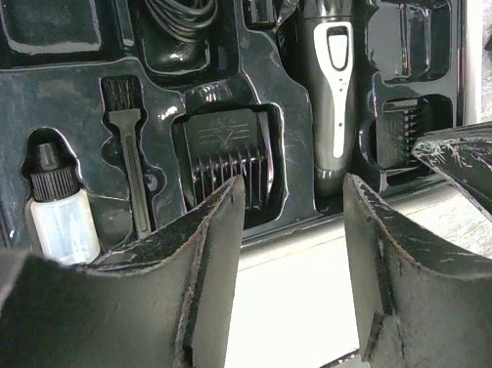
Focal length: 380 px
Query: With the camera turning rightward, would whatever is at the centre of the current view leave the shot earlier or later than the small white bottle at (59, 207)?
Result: Later
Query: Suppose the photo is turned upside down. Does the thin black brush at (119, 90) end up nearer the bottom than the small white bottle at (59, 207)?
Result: Yes
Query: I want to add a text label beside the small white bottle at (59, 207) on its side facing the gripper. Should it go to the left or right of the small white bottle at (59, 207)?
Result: Right
